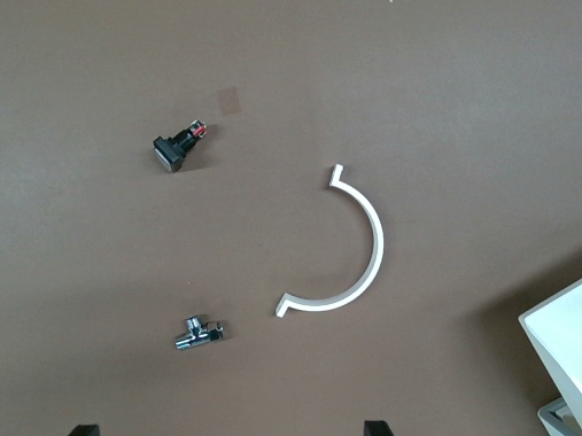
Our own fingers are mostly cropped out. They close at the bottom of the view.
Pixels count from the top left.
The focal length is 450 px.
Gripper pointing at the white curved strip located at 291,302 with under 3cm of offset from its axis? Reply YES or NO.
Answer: NO
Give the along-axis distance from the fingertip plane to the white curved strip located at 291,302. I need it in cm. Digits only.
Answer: 37.3
